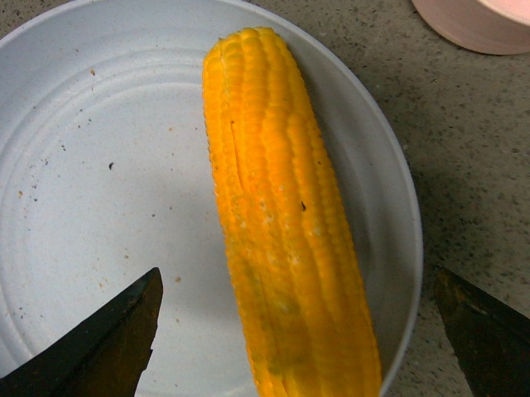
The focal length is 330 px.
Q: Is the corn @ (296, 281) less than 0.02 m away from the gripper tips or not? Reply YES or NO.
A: YES
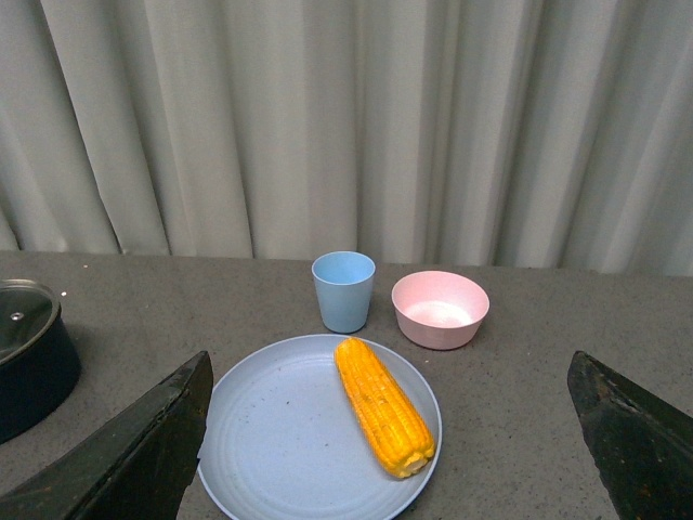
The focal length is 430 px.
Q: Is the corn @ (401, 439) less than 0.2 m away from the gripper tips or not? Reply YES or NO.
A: NO
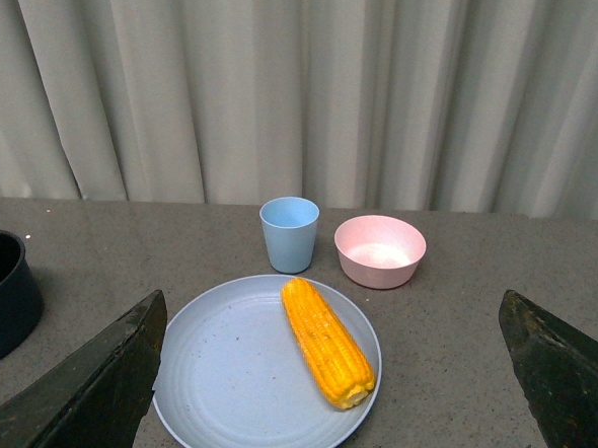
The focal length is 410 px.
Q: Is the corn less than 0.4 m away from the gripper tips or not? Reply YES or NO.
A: YES
